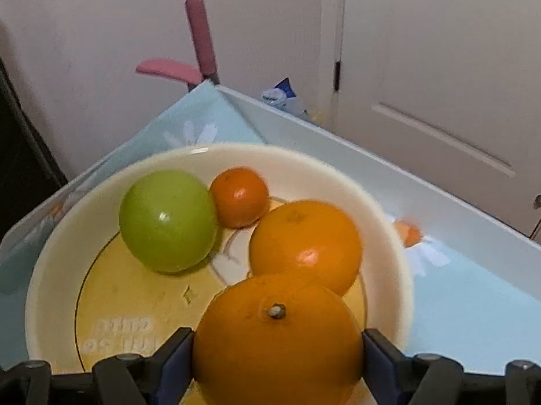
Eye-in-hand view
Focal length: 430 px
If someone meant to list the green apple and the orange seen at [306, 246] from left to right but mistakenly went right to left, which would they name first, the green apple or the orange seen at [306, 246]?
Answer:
The orange.
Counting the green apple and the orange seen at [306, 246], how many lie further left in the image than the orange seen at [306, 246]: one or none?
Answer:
One.
